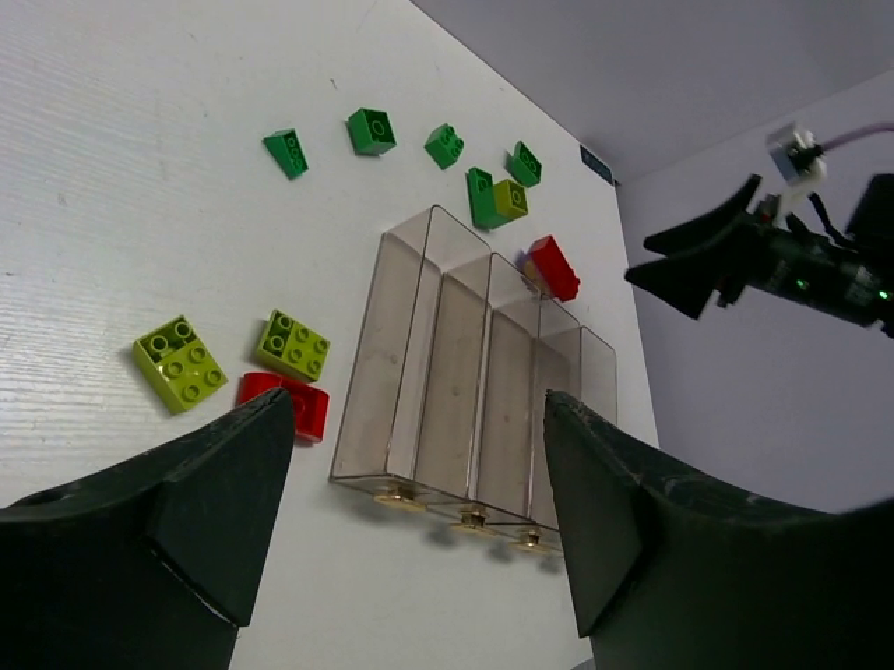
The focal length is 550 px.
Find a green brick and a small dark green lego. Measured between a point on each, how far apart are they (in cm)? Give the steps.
Green brick: pixel (175, 362), depth ≈ 30.4 cm
Small dark green lego: pixel (284, 145), depth ≈ 40.4 cm
Offset in the image plane ≈ 16.0 cm
Depth offset = 40.4 - 30.4 = 10.0 cm
Distance = √(offset in the image plane² + depth offset²) = √(16.0² + 10.0²) = 18.9 cm
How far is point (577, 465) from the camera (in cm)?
11.2
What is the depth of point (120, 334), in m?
0.306
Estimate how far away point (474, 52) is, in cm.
67.8
